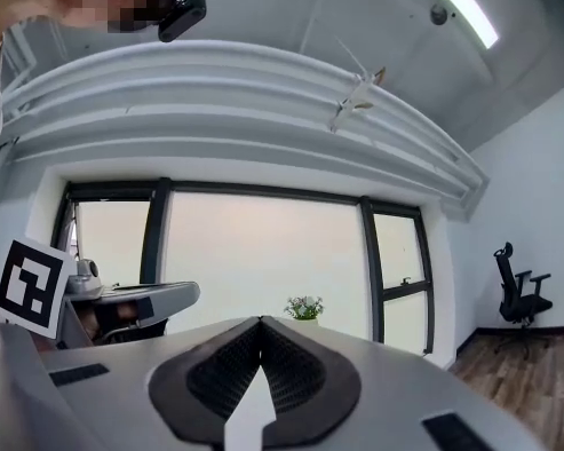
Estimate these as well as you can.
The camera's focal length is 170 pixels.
est. distance the point at (x=216, y=237) to the point at (x=253, y=266) (m) = 0.321
distant one of the point at (x=253, y=266), the point at (x=398, y=309) = point at (x=398, y=309)
3D dist the point at (x=140, y=264) to the point at (x=261, y=192) (m) = 1.008
the point at (x=308, y=101) ↔ the point at (x=147, y=165) distance (m) = 1.031
